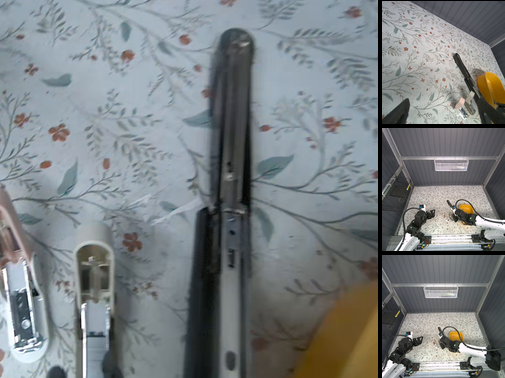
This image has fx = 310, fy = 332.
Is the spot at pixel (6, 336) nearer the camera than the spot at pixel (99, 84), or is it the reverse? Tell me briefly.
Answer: The spot at pixel (6, 336) is closest.
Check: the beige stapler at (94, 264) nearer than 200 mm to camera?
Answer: yes
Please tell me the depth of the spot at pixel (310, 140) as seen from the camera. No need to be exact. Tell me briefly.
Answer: Somewhere near 287 mm.
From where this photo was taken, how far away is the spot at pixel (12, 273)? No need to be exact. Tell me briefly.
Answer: Around 177 mm.
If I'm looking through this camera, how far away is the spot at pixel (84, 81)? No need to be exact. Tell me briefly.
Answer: Estimated at 265 mm.
